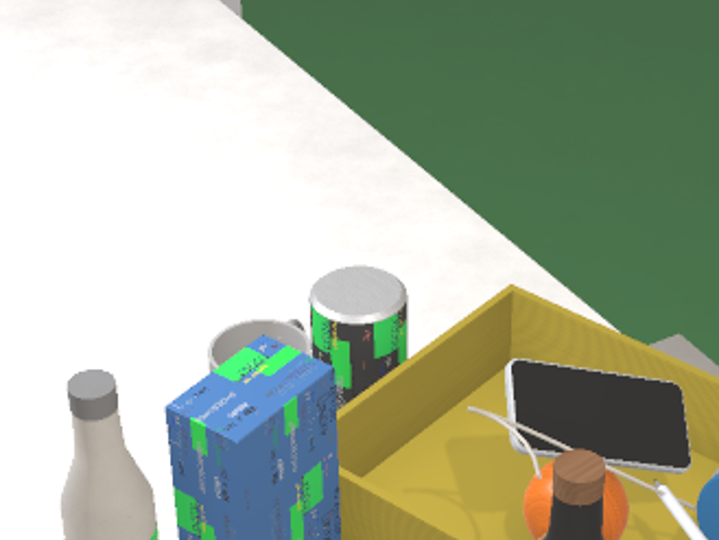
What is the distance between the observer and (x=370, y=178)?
1804mm

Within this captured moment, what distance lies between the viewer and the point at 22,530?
1411 millimetres

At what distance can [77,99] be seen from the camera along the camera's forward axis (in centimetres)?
193.8

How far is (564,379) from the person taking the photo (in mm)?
1357

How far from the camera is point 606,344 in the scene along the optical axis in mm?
1473

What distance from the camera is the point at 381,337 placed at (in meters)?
1.447

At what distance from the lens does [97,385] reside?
3.853 feet

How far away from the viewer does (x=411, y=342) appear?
5.221 ft

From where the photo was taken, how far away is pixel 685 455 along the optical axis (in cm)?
137.4
